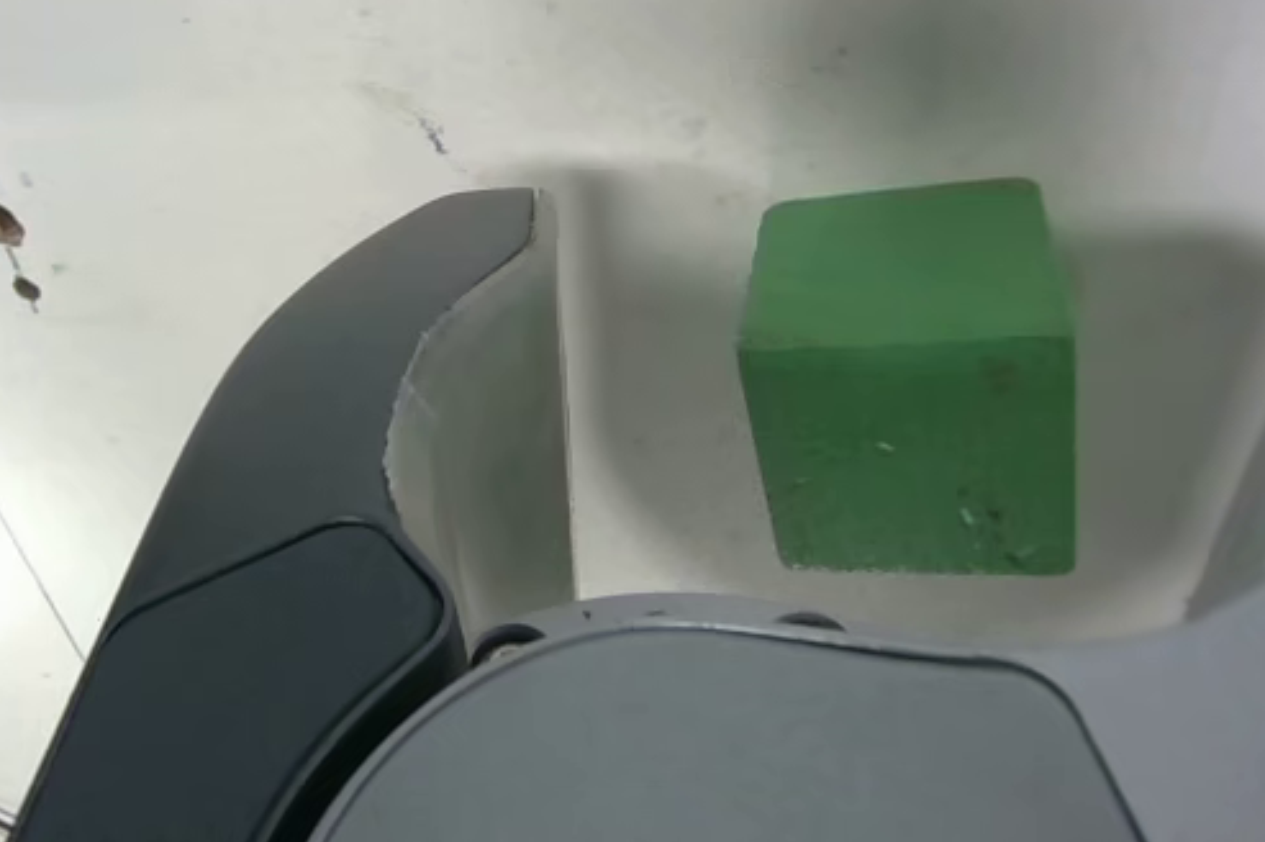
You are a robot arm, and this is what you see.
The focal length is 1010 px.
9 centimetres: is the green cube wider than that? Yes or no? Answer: No.
